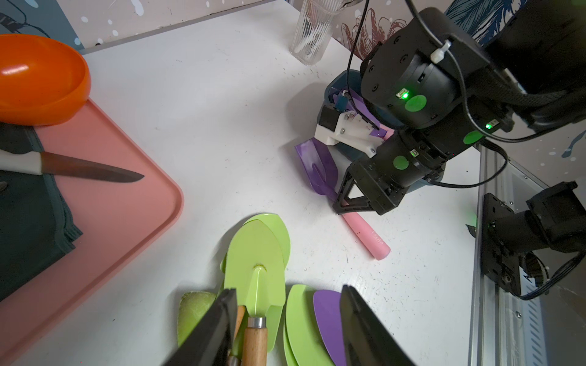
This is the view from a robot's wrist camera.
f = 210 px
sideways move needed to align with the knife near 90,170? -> left: 233 millimeters
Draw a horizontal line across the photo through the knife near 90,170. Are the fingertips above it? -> nope
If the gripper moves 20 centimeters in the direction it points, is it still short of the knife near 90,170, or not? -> nope
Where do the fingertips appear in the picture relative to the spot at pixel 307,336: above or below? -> above
